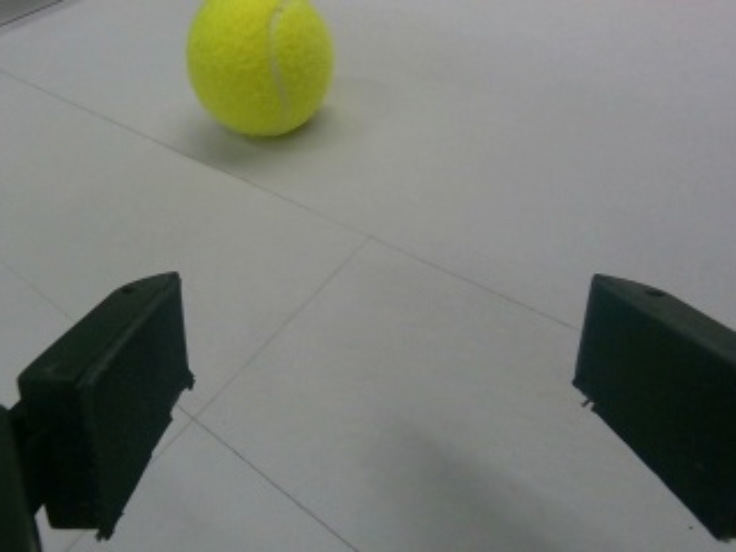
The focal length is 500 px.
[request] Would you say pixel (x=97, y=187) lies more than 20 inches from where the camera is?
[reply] No.
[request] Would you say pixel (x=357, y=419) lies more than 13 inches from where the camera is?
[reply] No.
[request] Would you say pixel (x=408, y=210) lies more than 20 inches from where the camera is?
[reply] No.
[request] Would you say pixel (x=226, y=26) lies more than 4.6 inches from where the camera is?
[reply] Yes.
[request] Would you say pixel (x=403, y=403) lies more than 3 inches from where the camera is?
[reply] Yes.
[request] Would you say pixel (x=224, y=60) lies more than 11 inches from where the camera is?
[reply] No.
